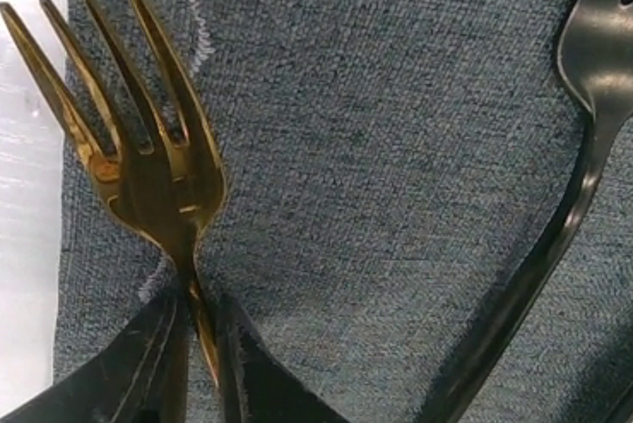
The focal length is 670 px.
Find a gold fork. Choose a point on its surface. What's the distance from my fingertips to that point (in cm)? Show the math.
Where the fingertips would meet: pixel (200, 307), depth ≈ 15.0 cm
Gold fork: pixel (163, 189), depth ≈ 12.4 cm
Forward = object depth - fingertip depth = 12.4 - 15.0 = -2.6 cm
Right of the fingertips ≈ -0.6 cm
Down from the fingertips ≈ -2.4 cm
Total distance = √(forward² + right² + down²) = √((-2.6)² + (-0.6)² + (-2.4)²) = 3.6 cm
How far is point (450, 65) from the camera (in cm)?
11.2
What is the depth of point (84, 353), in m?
0.159
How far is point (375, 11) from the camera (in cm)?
10.6
